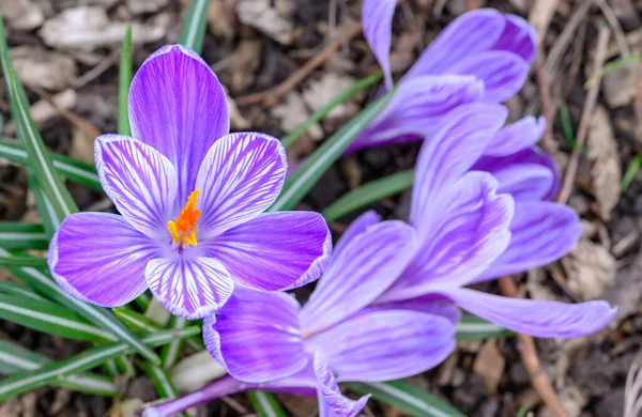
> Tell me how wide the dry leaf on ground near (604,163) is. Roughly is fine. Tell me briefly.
1cm wide.
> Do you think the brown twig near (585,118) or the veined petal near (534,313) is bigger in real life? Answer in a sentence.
The brown twig is bigger in reality.
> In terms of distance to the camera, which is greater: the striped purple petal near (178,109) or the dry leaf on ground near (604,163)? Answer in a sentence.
The dry leaf on ground is further away.
